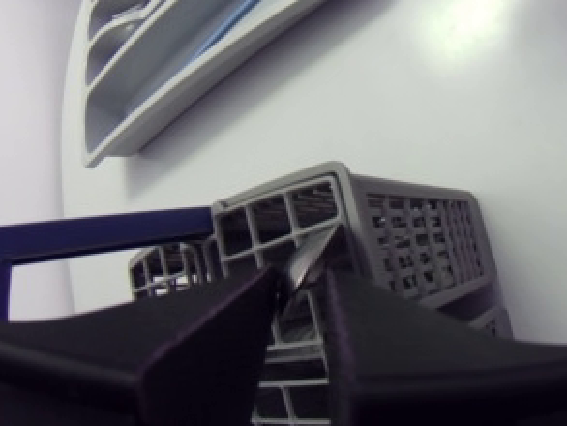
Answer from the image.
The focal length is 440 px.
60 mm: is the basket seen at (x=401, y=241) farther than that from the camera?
Yes

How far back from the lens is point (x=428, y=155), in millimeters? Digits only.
233

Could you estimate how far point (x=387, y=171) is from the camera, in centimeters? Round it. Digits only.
25

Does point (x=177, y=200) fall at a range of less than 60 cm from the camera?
Yes

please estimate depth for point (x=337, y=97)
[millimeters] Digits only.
278

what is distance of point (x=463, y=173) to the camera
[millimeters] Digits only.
219

